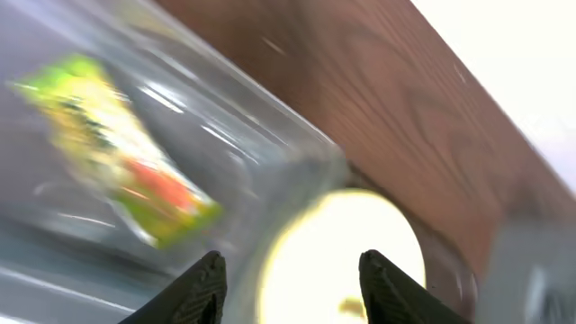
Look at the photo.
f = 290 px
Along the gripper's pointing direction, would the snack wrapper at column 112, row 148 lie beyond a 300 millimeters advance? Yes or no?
No

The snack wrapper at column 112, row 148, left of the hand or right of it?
left

